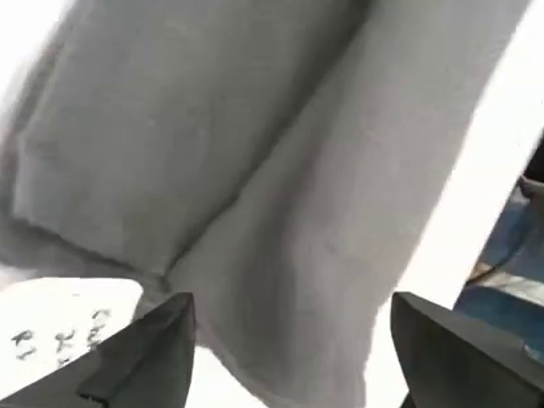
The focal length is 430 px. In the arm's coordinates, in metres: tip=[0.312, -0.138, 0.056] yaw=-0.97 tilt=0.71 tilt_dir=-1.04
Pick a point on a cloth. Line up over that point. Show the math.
Cloth: at (233, 140)
Going straight down, the gripper lands at: (224, 278)
Offset right in the image ≈ 0.020 m
Offset up in the image ≈ 0.037 m
Image right, in the arm's axes = (cos(yaw), sin(yaw)) = (cos(-0.97), sin(-0.97)) = (0.565, -0.825)
Image up, in the arm's axes = (-sin(yaw), cos(yaw)) = (0.825, 0.565)
Move = offset right × image right + offset up × image up = 0.020 × (0.565, -0.825) + 0.037 × (0.825, 0.565) = (0.042, 0.004) m
Target = tip + move = (0.312, -0.138) + (0.042, 0.004) = (0.354, -0.134) m
Length of the move = √(0.042² + 0.004²) = 0.042 m
Already lined up (within 0.02 m)? 0.042 ≥ 0.02, so no
